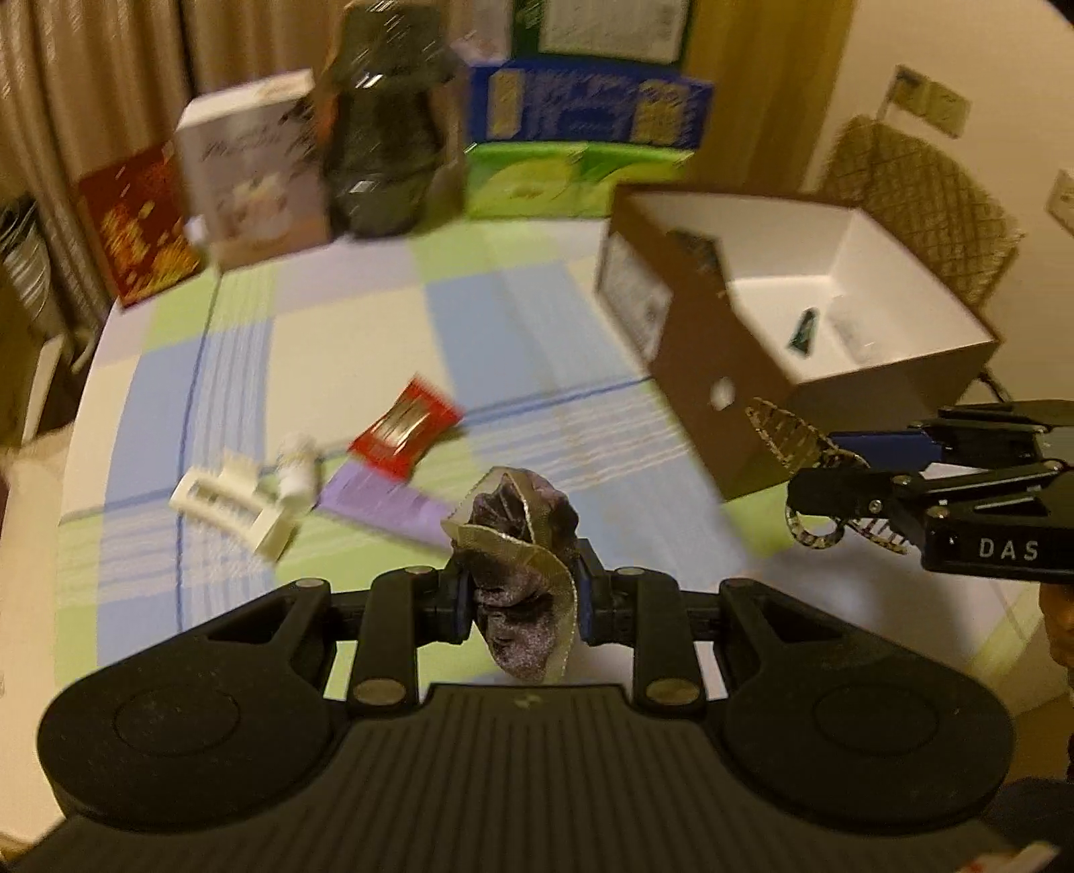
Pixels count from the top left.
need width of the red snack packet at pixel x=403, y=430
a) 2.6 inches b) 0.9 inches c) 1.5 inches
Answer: c
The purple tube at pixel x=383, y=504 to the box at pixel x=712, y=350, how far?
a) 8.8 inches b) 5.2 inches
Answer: a
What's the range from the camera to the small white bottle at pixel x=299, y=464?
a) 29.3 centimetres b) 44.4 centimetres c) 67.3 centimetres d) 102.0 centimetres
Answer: a
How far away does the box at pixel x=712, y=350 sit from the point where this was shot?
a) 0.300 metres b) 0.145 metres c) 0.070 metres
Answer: a
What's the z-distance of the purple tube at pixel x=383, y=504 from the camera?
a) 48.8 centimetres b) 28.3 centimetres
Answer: b
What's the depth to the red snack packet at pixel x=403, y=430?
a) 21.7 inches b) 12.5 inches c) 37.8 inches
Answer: b
